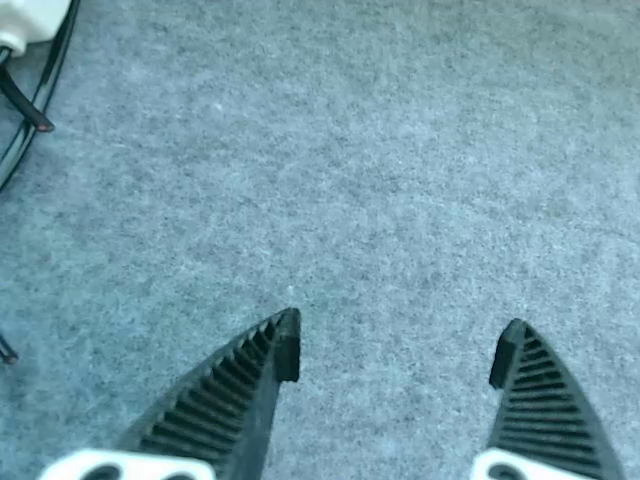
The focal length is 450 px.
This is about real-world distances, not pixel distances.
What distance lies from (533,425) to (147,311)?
0.12m

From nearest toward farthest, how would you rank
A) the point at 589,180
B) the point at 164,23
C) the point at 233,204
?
the point at 233,204 < the point at 164,23 < the point at 589,180

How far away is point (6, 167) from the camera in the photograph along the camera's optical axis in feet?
0.52

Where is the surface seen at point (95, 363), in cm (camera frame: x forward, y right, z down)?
(14.2, -7.4, 3.9)

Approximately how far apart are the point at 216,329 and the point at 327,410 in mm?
47

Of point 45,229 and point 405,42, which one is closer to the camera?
point 45,229

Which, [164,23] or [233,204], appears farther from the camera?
[164,23]

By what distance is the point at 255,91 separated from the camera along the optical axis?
0.644ft

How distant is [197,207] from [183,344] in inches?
2.00

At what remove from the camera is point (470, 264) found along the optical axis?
7.38 inches

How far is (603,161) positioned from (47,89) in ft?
0.83

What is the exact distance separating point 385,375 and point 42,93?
6.57 inches

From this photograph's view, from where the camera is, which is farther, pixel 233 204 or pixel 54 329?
pixel 233 204

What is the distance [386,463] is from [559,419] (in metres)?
0.08

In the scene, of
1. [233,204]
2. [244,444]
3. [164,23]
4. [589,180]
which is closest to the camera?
[244,444]

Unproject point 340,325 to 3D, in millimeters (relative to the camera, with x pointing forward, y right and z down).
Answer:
(165, 3, 31)

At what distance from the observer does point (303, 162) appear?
18.8 centimetres

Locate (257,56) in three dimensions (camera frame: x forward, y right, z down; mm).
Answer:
(204, -33, -83)

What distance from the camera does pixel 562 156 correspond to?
0.22 m

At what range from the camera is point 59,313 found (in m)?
0.14

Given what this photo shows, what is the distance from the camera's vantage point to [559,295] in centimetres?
19.2

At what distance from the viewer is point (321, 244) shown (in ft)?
0.58

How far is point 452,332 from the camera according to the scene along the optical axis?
17.4 centimetres
